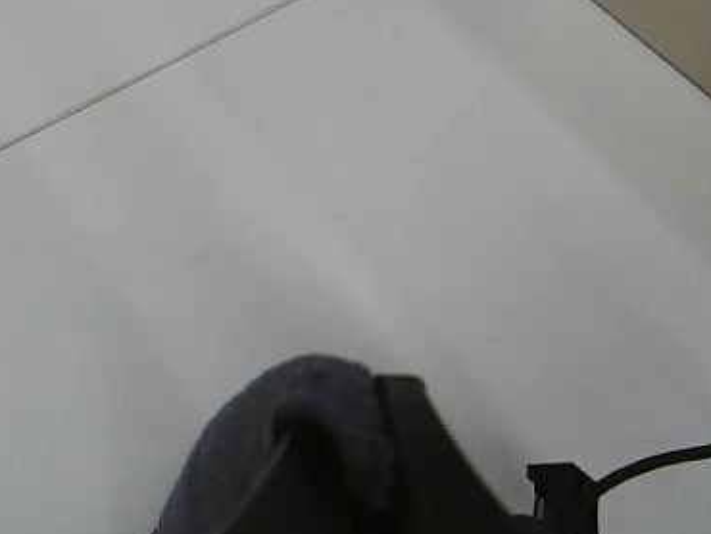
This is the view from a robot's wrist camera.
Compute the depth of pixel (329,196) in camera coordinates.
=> 0.55 metres
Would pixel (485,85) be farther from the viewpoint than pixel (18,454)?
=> yep
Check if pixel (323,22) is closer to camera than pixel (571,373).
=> nope
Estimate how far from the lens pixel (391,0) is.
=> 0.61 metres
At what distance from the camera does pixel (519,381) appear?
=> 0.50 metres
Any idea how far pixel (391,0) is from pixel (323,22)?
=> 0.05 metres
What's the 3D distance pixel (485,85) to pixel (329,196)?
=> 0.13 metres
